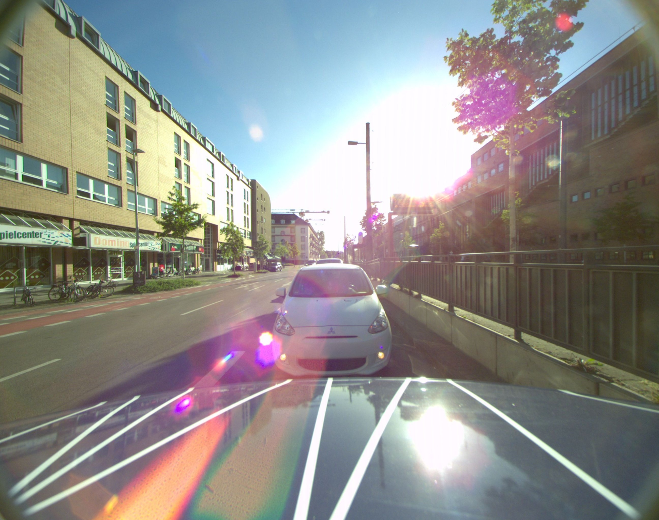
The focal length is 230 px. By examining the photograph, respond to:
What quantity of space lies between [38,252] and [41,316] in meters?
10.2

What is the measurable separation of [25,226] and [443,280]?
2258 cm

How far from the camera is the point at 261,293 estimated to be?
1257 cm

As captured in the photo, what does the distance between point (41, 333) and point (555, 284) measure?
10687 mm

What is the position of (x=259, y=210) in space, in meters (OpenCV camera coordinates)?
(-16.47, -12.17, 53.86)

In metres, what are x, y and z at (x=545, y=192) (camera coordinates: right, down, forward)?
(30.49, -9.99, 32.83)

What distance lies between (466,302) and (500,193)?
4846 centimetres

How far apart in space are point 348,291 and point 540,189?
41351 mm

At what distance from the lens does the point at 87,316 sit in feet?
26.8

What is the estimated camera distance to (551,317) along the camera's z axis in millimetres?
2128

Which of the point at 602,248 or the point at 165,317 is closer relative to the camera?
the point at 165,317

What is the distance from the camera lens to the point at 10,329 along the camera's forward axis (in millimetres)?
6758

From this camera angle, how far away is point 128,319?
7468mm

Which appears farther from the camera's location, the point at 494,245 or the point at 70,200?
the point at 494,245

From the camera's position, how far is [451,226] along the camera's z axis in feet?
171

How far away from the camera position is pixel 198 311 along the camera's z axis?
27.3ft

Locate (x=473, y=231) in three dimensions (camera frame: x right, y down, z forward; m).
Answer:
(27.21, -5.82, 44.08)

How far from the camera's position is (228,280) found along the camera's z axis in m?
23.2

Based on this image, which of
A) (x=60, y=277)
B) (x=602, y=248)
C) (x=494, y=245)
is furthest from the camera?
(x=494, y=245)

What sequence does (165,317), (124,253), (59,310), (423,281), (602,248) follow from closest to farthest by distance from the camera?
(423,281), (165,317), (59,310), (124,253), (602,248)

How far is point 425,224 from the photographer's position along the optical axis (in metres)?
67.3

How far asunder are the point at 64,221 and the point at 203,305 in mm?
14339

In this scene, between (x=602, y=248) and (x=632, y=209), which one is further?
(x=602, y=248)
